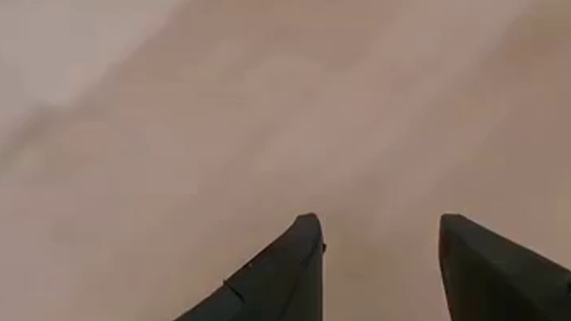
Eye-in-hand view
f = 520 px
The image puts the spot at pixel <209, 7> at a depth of 16 cm.
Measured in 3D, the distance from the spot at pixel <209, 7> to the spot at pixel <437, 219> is 10 cm.
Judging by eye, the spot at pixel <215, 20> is 16 cm from the camera.
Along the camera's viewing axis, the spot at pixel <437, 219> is 16 cm out.
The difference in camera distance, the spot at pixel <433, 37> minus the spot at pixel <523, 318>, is 10 cm.
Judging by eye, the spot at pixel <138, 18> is 16 cm from the camera.
